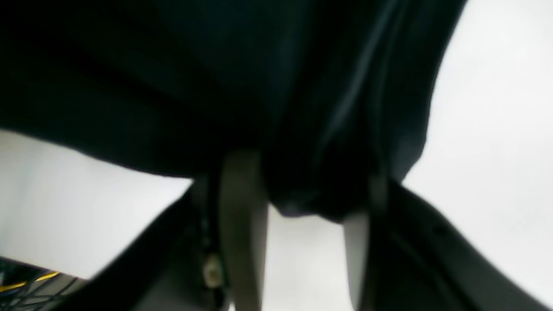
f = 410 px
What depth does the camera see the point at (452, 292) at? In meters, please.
0.062 meters
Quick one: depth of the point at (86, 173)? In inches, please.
5.5 inches
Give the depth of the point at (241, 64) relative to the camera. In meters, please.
0.112 meters
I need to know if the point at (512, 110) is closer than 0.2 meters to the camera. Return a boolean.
true
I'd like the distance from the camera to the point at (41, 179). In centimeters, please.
14.3 centimeters
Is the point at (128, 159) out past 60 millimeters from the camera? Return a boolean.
true
